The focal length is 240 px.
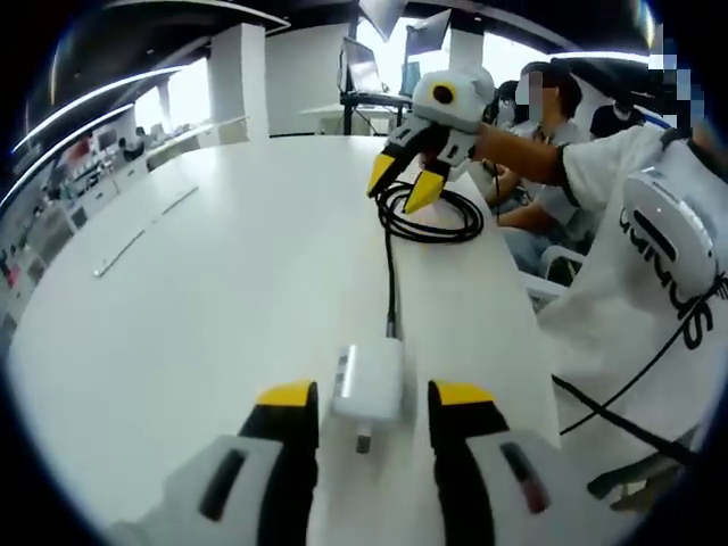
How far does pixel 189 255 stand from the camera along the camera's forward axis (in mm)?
236

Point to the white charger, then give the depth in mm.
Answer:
(370, 382), 109 mm

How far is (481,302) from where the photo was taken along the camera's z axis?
19.7 cm

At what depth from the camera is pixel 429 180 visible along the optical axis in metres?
0.202

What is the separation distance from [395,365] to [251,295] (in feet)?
0.476

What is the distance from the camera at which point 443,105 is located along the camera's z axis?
0.652ft

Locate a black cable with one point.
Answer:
(390,273)

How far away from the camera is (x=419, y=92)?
0.660 feet

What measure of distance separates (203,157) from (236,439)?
35.30 inches

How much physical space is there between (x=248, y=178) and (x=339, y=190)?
0.212 metres

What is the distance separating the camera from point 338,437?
11.7 centimetres

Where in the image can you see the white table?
[204, 296]

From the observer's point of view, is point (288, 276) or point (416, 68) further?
point (416, 68)

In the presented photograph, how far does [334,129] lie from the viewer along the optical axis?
6.229 ft

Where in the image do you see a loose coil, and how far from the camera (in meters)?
[430, 216], 0.303 meters

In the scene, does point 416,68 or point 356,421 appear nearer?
point 356,421

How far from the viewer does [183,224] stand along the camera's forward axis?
289 mm

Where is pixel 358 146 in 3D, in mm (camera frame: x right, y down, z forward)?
(-24, -331, 577)

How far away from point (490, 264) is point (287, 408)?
234mm

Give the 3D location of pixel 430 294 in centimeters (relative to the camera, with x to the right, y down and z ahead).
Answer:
(5.4, 2.0, 20.4)

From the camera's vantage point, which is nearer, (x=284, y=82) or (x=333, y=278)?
(x=333, y=278)
